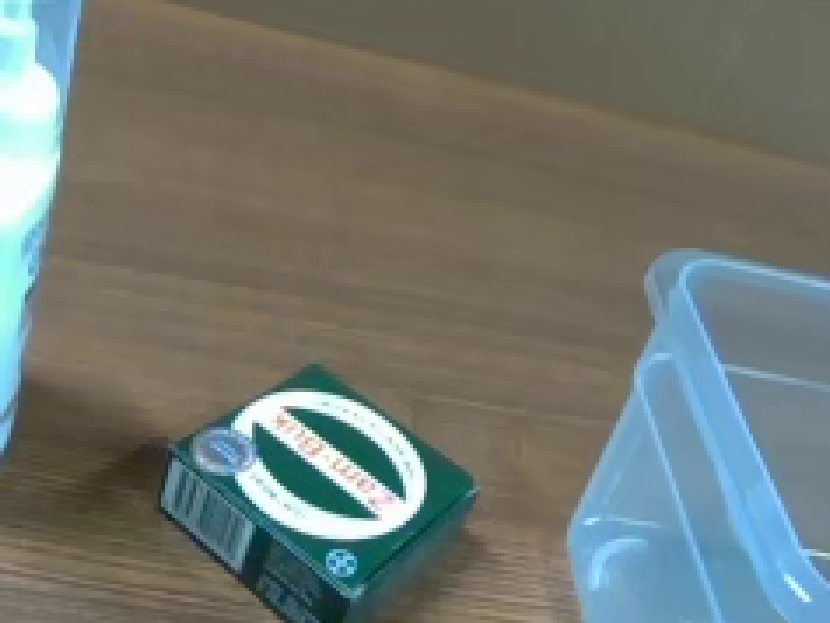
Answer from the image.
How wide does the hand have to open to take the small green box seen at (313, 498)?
About 7 centimeters across.
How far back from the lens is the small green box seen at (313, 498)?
Roughly 30 centimeters from the viewpoint.
